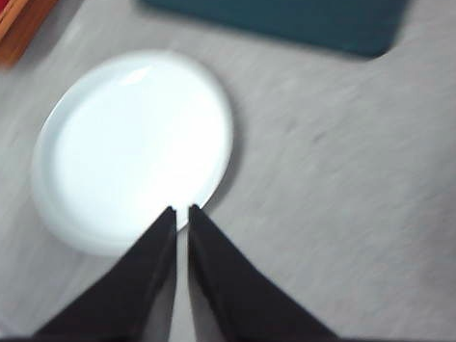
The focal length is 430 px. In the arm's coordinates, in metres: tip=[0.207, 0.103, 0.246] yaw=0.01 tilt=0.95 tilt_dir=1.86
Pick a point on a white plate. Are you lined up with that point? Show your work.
White plate: at (134, 145)
Where the gripper would land if lowered straight down: (292, 309)
Error right in the picture ≈ -0.124 m
Error up in the picture ≈ 0.139 m
Picture right, in the arm's axes = (cos(yaw), sin(yaw)) = (cos(0.01), sin(0.01)) = (1.000, 0.010)
Picture up, in the arm's axes = (-sin(yaw), cos(yaw)) = (-0.010, 1.000)
Move = error right × picture right + error up × picture up = -0.124 × (1.000, 0.010) + 0.139 × (-0.010, 1.000) = (-0.125, 0.138) m
New position = tip + move = (0.207, 0.103) + (-0.125, 0.138) = (0.082, 0.241) m
Distance to move = √((-0.125)² + 0.138²) = 0.186 m
Lined up (within 0.02 m)? 0.186 ≥ 0.02, so no
